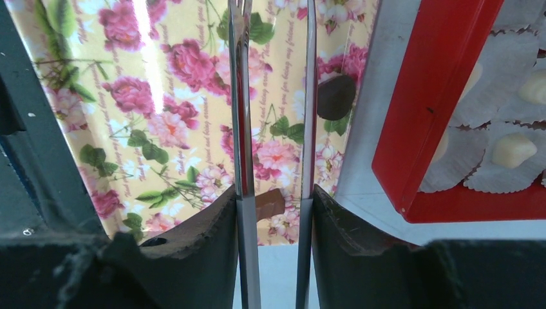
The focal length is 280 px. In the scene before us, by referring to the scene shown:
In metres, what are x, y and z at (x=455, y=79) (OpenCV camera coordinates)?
(0.102, -0.043, 0.156)

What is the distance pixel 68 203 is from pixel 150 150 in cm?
10.5

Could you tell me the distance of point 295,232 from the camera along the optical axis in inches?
11.64

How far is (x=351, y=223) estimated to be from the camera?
9.0 centimetres

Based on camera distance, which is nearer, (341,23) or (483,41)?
(483,41)

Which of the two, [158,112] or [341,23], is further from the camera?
[158,112]

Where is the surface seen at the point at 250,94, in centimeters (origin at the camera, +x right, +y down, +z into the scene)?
(-1.8, -4.5, 20.8)

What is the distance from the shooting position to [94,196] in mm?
236

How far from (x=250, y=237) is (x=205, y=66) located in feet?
0.416

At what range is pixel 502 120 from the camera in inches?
8.88

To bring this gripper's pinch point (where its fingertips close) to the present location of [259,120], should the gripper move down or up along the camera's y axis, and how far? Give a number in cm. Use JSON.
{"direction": "up", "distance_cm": 4.5}

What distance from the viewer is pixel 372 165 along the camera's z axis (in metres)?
0.260

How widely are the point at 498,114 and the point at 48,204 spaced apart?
1.302ft

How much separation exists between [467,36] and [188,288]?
0.176m

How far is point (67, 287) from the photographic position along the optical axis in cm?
3.2

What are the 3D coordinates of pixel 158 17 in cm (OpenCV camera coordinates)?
(-7.4, -8.7, 17.3)

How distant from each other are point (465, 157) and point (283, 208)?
0.167 metres

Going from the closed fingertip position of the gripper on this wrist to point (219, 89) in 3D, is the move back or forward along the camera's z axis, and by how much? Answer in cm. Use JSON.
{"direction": "forward", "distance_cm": 5.4}

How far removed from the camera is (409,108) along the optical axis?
0.199m

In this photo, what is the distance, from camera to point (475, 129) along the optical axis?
22.5 centimetres

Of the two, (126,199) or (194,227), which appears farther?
(126,199)

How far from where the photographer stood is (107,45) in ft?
0.593

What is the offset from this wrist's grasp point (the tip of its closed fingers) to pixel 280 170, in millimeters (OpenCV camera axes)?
(5, -3, 103)

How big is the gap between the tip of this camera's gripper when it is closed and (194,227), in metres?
0.067

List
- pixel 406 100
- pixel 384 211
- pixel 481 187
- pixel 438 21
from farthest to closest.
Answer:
pixel 384 211, pixel 481 187, pixel 406 100, pixel 438 21

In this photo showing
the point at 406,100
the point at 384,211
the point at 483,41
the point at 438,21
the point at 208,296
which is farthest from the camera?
the point at 384,211

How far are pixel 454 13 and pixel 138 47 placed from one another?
195 mm
